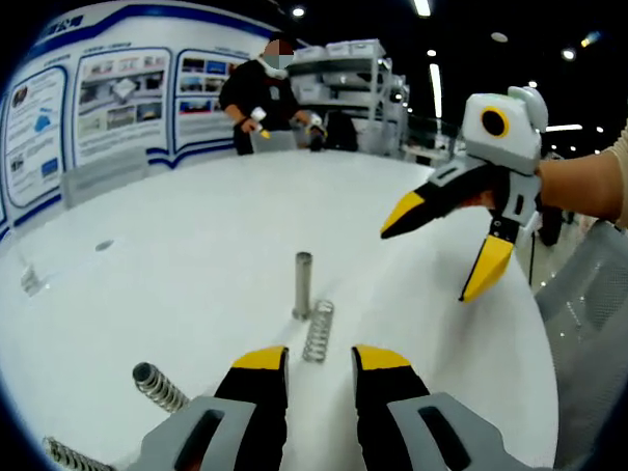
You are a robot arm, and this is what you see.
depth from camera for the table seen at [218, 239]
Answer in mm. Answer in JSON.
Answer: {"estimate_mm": 281}
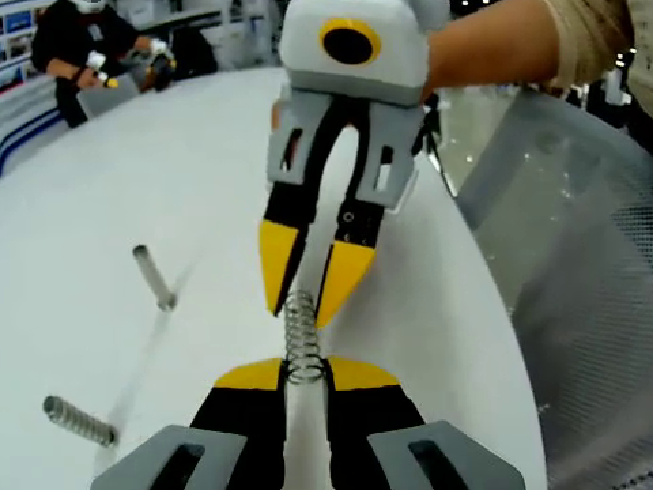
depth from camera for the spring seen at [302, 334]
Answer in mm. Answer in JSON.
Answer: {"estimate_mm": 134}
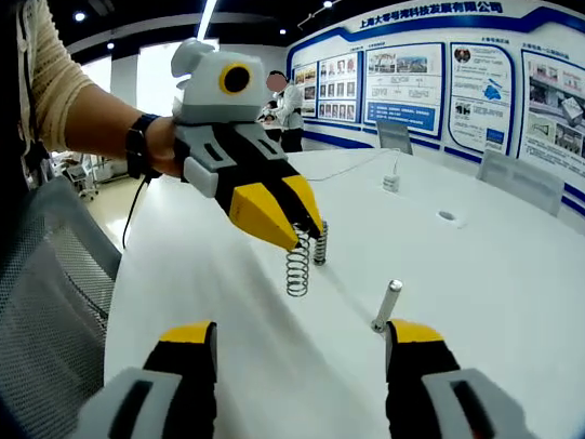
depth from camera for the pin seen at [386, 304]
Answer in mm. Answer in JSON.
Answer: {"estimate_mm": 174}
